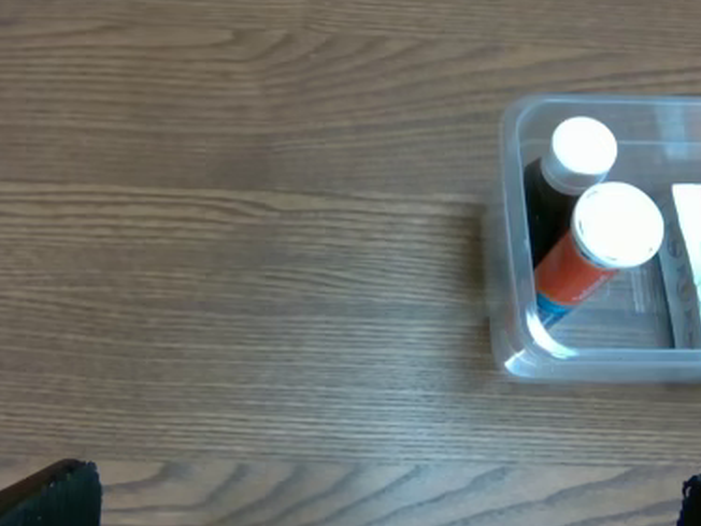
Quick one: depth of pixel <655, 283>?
35.8 centimeters
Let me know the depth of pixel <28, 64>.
41.0 centimeters
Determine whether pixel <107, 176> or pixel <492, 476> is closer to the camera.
Pixel <492, 476>
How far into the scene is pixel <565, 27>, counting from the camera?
43.1 centimeters
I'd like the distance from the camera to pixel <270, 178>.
38.2 centimeters
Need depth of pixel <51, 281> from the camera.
35.6 centimeters
